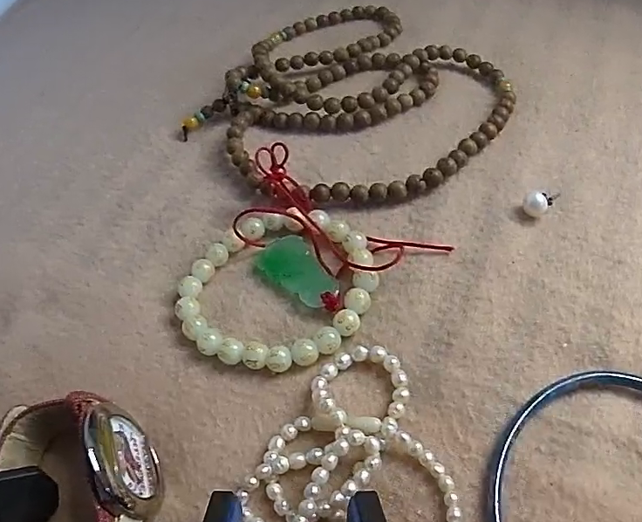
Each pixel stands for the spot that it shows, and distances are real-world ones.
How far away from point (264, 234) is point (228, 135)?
49 millimetres

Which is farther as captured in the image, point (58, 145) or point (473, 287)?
point (58, 145)

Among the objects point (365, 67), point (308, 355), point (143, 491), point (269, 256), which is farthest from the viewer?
point (365, 67)

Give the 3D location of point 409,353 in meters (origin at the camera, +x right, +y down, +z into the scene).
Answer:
(0.024, 0.025, 0.143)

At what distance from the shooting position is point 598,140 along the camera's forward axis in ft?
0.597

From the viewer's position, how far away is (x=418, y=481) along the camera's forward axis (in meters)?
0.121

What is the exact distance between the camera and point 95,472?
0.369 ft

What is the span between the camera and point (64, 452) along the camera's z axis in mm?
140

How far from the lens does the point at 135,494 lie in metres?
0.116

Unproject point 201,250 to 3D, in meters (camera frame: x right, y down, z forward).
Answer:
(-0.040, -0.004, 0.178)

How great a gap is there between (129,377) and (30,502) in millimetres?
49

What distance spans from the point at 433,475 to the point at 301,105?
0.154 metres

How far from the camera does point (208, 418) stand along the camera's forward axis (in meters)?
0.140

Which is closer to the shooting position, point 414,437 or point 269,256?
point 414,437

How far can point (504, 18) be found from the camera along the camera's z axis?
24.2 centimetres

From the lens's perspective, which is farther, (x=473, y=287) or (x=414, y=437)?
(x=473, y=287)

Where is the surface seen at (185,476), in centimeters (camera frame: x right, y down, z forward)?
(-3.6, 5.6, 13.1)

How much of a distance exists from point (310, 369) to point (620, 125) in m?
0.156

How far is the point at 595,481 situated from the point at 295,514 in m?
0.076

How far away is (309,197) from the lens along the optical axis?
18.0 cm

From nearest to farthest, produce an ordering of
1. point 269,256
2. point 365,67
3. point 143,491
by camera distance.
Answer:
1. point 143,491
2. point 269,256
3. point 365,67

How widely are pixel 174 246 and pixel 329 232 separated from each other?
0.054 m

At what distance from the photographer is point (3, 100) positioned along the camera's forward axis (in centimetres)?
28.6
